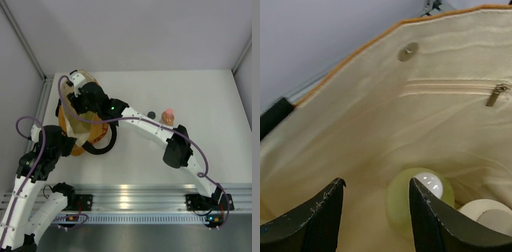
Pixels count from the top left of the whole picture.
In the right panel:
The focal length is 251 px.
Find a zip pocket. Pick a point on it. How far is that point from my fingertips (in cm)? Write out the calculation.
Where the fingertips would meet: at (374, 181), depth ≈ 14.9 cm
Zip pocket: at (458, 88), depth ≈ 19.0 cm
Ahead = object depth - fingertip depth = 19.0 - 14.9 = 4.1 cm
Right of the fingertips ≈ 6.2 cm
Down from the fingertips ≈ -6.5 cm
Distance = √(ahead² + right² + down²) = √(4.1² + 6.2² + (-6.5)²) = 9.9 cm
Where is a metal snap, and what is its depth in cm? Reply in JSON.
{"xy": [408, 51], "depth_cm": 16.1}
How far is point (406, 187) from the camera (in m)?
0.261
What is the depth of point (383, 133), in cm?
24.1
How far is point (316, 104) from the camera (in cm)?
14.9
